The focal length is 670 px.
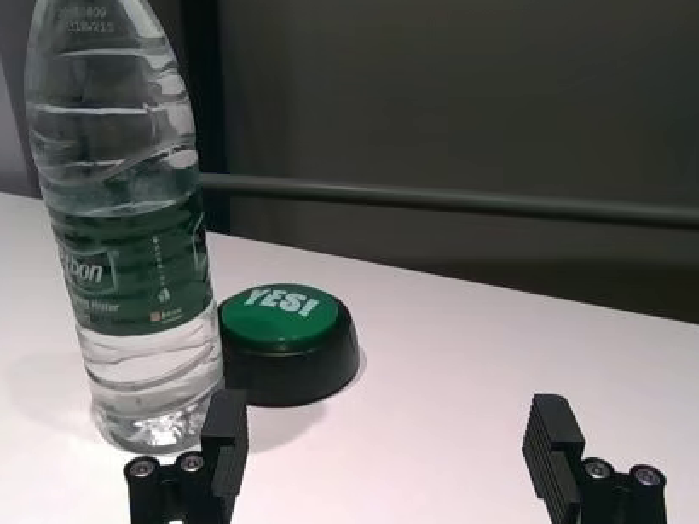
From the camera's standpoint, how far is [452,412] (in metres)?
0.34

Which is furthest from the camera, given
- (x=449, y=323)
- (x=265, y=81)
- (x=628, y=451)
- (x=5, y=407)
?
(x=265, y=81)

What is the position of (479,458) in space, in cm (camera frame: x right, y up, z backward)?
(6.0, -9.1, -30.4)

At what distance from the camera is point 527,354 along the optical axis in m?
0.38

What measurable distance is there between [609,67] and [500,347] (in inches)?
21.16

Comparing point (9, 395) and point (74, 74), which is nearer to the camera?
point (74, 74)

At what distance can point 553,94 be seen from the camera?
832mm

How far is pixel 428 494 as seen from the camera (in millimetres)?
285

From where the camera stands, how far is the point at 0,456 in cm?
31.3

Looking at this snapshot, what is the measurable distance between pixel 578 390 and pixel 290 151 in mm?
692

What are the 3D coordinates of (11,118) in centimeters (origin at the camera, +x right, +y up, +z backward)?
(-31.3, 13.2, -63.1)

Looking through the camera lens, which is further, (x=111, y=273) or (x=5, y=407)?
(x=5, y=407)

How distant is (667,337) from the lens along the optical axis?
394mm

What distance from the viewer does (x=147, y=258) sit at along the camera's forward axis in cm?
27.1

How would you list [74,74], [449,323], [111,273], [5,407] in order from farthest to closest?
[449,323] > [5,407] > [111,273] > [74,74]

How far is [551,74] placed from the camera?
0.82 m

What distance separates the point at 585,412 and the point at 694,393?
0.06 metres

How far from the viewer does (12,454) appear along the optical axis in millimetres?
314

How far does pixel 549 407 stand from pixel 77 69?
0.615ft

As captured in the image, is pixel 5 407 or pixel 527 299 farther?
pixel 527 299

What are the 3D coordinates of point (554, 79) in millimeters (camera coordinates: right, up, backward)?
(244, 215, -824)

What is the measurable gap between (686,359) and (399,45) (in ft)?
1.97

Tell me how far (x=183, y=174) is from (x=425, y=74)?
2.123ft
